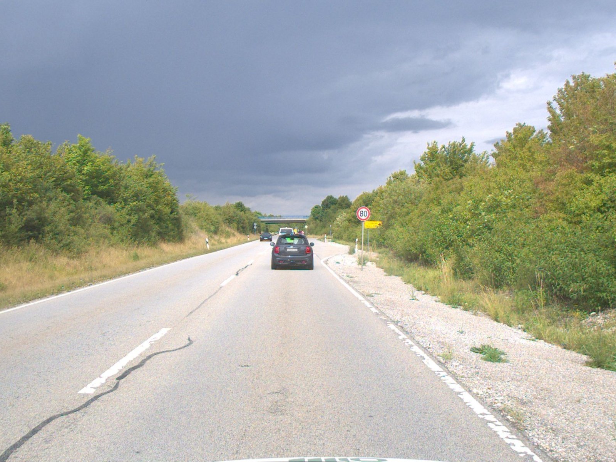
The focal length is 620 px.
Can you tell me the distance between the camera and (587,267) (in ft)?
37.8

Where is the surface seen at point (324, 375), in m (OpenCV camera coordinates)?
(0.17, 1.48, 6.65)

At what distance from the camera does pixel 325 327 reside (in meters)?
10.2

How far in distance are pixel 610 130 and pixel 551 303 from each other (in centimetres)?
755

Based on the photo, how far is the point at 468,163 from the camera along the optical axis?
43439 millimetres

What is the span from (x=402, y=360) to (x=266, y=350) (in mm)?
1804

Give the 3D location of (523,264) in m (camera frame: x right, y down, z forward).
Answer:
(5.31, 0.78, 15.32)

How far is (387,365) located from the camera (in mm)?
7253

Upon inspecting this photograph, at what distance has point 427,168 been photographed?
4977cm

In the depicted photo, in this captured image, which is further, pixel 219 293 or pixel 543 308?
pixel 219 293

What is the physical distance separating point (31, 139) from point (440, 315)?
83.6 feet

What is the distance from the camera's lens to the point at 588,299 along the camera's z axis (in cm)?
1153

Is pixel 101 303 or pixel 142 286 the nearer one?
pixel 101 303

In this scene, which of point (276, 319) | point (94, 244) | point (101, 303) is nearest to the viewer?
point (276, 319)

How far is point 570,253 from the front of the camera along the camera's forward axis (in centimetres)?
1294

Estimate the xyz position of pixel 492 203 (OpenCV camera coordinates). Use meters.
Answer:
(6.28, -0.88, 21.13)

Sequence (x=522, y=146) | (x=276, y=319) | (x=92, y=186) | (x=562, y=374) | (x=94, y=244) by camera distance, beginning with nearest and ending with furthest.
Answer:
(x=562, y=374) → (x=276, y=319) → (x=522, y=146) → (x=94, y=244) → (x=92, y=186)

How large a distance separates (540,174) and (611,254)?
348 inches

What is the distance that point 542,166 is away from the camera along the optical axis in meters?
23.5

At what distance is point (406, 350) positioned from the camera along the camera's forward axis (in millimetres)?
8058

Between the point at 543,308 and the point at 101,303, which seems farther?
the point at 101,303

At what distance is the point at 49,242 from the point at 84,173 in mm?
12813

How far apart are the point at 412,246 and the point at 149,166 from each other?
27.9 metres
